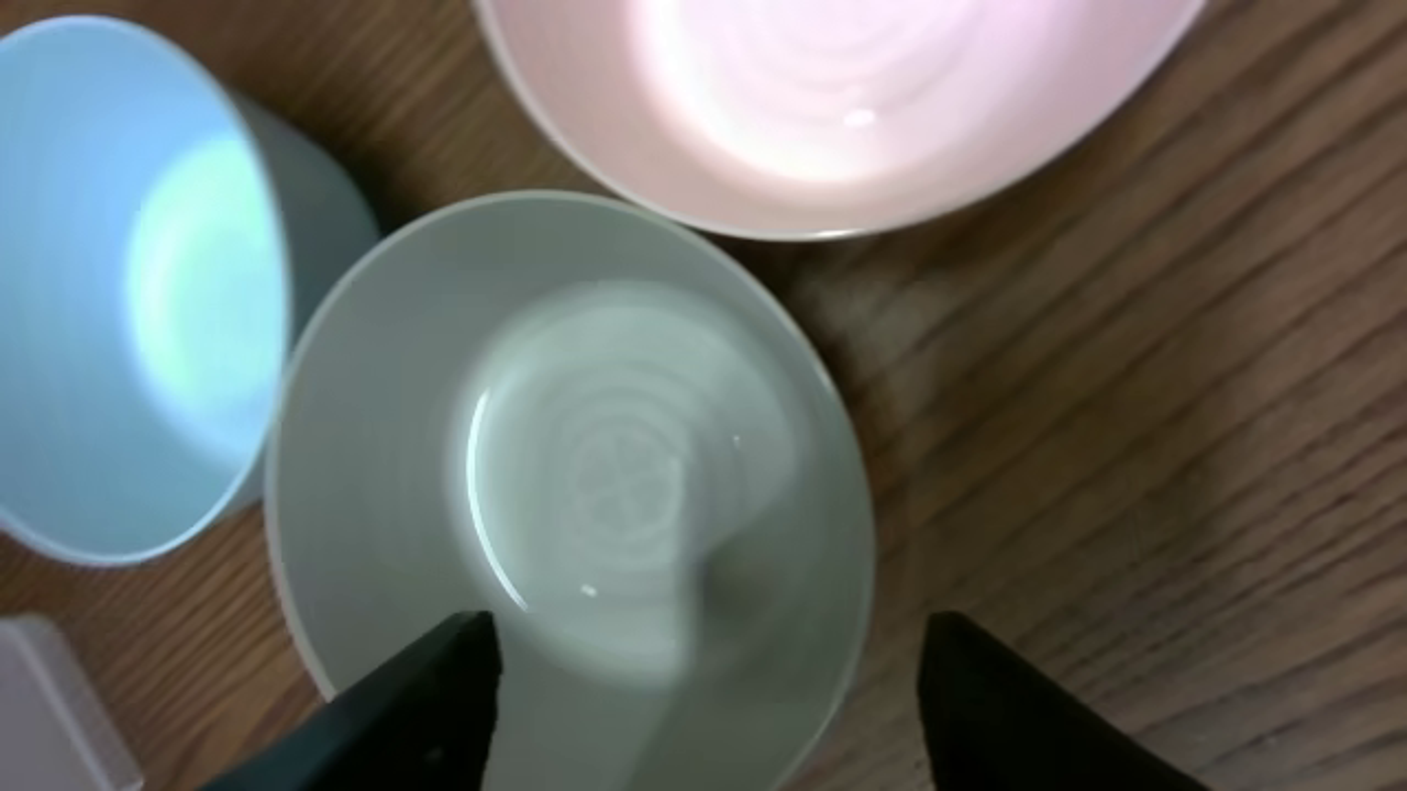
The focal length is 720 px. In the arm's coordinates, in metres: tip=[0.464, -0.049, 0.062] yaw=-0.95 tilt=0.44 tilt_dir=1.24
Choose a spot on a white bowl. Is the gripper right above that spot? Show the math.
White bowl: pixel (563, 451)
Where the gripper would land: (781, 525)
Error right in the picture: about -0.054 m
Error up in the picture: about 0.015 m
Picture right, in the arm's axes = (cos(yaw), sin(yaw)) = (cos(-0.95), sin(-0.95)) = (0.582, -0.813)
Picture up, in the arm's axes = (-sin(yaw), cos(yaw)) = (0.813, 0.582)
Move = error right * picture right + error up * picture up = -0.054 * (0.582, -0.813) + 0.015 * (0.813, 0.582) = (-0.019, 0.053) m
Goal = tip + move = (0.464, -0.049) + (-0.019, 0.053) = (0.445, 0.004) m
Distance to move = sqrt((-0.019)^2 + 0.053^2) = 0.056 m
Lined up (within 0.02 m)? 0.056 >= 0.02, so no
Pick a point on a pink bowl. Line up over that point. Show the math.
Pink bowl: pixel (783, 119)
Where the gripper would land: (781, 525)
Error right in the picture: about 0.000 m
Error up in the picture: about 0.090 m
Picture right, in the arm's axes = (cos(yaw), sin(yaw)) = (cos(-0.95), sin(-0.95)) = (0.582, -0.813)
Picture up, in the arm's axes = (-sin(yaw), cos(yaw)) = (0.813, 0.582)
Move = error right * picture right + error up * picture up = 0.000 * (0.582, -0.813) + 0.090 * (0.813, 0.582) = (0.073, 0.052) m
Goal = tip + move = (0.464, -0.049) + (0.073, 0.052) = (0.537, 0.003) m
Distance to move = sqrt(0.073^2 + 0.052^2) = 0.090 m
Lined up before moving (within 0.02 m)? 0.090 >= 0.02, so no
